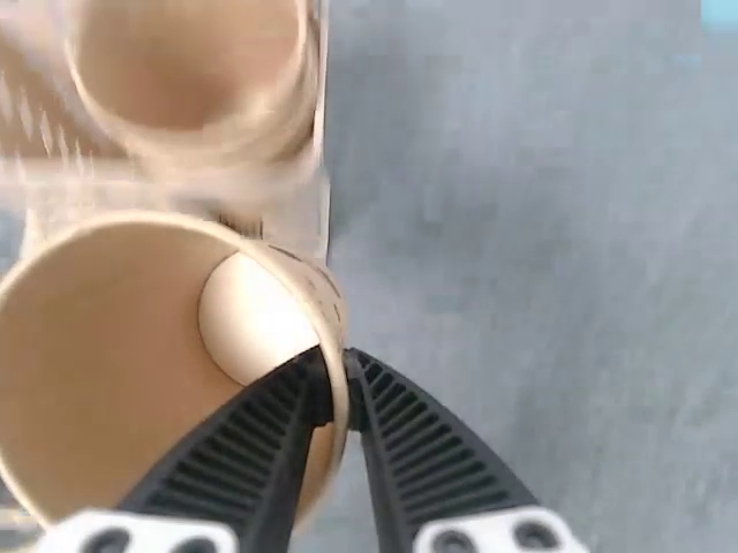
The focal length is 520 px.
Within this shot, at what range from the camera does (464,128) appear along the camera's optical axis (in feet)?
1.181

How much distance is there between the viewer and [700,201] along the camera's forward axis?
360mm

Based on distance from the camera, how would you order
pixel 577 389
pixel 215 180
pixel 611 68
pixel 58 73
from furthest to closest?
pixel 611 68 → pixel 577 389 → pixel 58 73 → pixel 215 180

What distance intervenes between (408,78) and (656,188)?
18.8cm

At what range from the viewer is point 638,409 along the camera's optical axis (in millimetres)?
331

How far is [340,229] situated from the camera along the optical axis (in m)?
0.340

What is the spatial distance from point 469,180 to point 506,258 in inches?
2.32

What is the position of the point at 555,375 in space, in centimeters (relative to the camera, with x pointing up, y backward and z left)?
(-6.3, -33.2, -11.1)

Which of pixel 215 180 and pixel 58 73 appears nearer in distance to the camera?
pixel 215 180

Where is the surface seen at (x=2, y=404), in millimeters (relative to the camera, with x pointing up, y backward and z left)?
(-30, -121, 88)

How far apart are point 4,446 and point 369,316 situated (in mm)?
227

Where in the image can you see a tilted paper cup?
(104, 380)

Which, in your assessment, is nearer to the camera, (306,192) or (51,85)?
(306,192)

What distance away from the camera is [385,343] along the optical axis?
329 mm

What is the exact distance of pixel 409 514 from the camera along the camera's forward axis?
0.081m

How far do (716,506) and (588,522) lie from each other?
84 millimetres

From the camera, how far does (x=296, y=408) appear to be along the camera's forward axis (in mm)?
109

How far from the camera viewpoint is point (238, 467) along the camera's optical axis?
0.294 feet
